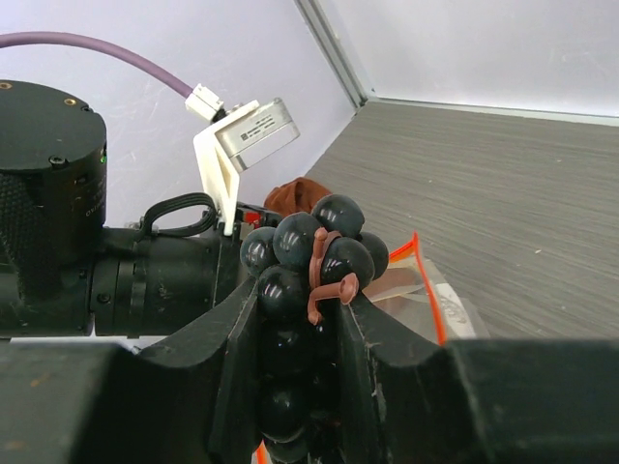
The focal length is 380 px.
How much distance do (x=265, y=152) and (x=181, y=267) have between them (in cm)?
7.4

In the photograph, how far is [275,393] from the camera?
0.11 m

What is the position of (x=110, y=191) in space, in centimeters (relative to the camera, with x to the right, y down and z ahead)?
(-32.9, -7.6, 64.1)

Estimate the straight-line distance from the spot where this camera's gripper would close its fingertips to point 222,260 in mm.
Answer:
58

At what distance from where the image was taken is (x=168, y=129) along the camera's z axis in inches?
26.14

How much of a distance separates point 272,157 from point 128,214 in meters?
0.31

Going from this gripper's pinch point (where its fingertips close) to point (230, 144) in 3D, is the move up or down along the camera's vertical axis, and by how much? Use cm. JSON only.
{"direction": "up", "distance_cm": 6.4}

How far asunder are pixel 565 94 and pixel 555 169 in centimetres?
13.0

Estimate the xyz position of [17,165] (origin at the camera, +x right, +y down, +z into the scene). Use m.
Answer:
(-0.096, -0.024, 0.126)

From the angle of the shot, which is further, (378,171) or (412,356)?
(378,171)

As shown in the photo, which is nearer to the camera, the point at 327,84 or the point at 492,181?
the point at 492,181

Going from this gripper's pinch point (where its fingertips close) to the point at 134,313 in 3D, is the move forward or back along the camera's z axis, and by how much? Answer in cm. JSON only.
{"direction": "forward", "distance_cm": 3.7}

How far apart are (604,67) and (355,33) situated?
419mm

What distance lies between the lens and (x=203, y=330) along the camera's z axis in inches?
3.52

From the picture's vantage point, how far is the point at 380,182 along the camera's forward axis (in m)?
0.67

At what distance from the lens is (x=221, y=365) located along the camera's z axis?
7.4cm

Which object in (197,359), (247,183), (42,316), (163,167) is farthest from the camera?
(247,183)

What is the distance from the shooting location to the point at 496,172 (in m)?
0.55

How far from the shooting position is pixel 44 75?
1.763 ft

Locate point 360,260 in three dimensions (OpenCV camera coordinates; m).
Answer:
(0.017, 0.007, 0.116)

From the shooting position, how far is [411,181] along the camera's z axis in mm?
629

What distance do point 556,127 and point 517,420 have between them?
0.64 m

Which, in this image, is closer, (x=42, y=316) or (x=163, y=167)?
(x=42, y=316)

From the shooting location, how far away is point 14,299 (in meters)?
0.17

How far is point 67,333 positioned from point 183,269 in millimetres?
63

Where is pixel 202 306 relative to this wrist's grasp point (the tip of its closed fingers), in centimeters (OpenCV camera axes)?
(-5.1, 1.9, 4.8)

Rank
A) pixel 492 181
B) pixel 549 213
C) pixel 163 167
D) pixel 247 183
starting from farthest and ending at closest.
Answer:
pixel 247 183 → pixel 163 167 → pixel 492 181 → pixel 549 213
